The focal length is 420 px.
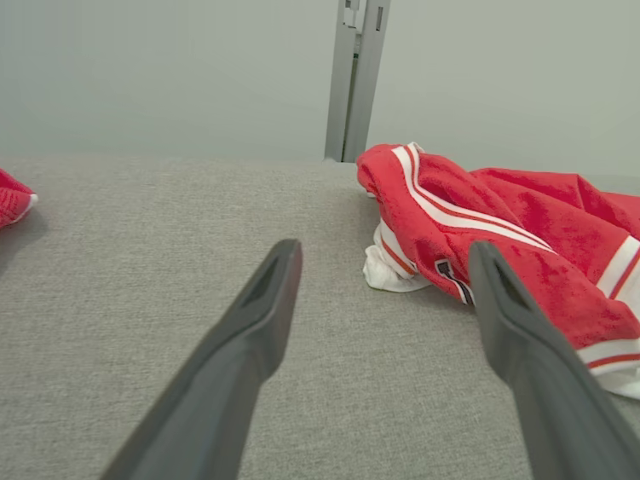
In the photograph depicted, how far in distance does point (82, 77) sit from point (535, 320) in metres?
0.744

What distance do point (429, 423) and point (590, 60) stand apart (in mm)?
815

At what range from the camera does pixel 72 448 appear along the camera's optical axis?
18.4cm

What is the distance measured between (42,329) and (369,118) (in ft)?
2.029

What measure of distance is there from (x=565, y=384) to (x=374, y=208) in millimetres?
302

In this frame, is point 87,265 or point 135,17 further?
point 135,17

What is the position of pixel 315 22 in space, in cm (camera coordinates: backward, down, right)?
(-63.8, -33.9, -0.3)

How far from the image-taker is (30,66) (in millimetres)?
637

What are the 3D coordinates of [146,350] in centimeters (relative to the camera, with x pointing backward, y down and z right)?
(-22.4, 5.6, -8.6)

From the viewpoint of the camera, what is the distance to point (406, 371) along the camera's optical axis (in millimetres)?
221

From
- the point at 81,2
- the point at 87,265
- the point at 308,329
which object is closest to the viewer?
the point at 308,329

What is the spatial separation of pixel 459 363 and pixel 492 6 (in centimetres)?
65.8

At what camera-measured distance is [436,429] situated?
0.196 metres

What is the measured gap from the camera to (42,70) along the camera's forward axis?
64.3 centimetres

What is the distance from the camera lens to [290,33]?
64.3cm

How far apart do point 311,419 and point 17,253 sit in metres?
0.213

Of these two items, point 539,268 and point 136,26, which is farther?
point 136,26

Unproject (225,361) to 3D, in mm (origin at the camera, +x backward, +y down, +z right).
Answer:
(-74, 20, -15)

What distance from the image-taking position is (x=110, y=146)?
0.716m

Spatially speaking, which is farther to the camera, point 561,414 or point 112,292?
point 112,292

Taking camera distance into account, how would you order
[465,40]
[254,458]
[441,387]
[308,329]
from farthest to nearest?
[465,40], [308,329], [441,387], [254,458]

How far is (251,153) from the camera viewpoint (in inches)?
29.40

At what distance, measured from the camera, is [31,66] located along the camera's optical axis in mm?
638
